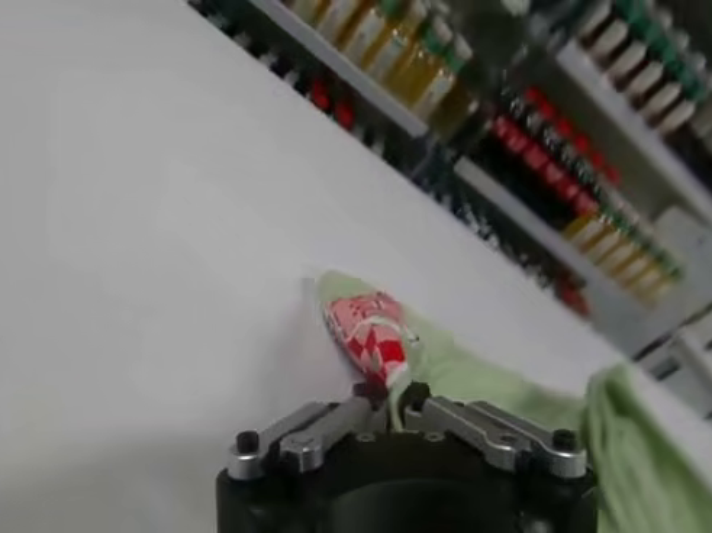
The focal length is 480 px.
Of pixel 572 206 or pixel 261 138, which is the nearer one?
pixel 261 138

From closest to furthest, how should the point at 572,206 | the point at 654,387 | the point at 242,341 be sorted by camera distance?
the point at 242,341 → the point at 654,387 → the point at 572,206

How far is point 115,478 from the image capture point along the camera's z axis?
14.8cm

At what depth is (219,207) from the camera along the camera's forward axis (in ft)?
0.903

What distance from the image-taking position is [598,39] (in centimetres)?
116.6

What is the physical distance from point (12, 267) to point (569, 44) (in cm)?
125.0

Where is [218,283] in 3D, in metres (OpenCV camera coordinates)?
(-0.067, 0.008, 0.235)

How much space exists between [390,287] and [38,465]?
9.59 inches

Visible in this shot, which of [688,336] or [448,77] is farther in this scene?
[688,336]

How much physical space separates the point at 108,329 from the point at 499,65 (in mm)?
1115

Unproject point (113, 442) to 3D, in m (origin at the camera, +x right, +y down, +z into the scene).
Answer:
(-0.079, 0.057, 0.155)

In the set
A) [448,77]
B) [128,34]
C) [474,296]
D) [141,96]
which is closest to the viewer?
[141,96]

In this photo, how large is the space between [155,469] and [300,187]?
9.29 inches

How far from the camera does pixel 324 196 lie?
0.372 m

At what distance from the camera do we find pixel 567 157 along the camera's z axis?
130.3cm

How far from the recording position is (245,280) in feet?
0.817

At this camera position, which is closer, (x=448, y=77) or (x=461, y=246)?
(x=461, y=246)

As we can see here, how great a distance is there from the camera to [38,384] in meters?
0.152

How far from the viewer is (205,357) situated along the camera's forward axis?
201mm

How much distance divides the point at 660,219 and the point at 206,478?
6.539 feet

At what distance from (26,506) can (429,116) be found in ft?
3.978

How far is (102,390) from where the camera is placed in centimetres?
16.4

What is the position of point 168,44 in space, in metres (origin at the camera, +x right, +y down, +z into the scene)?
(-0.143, -0.169, 0.367)
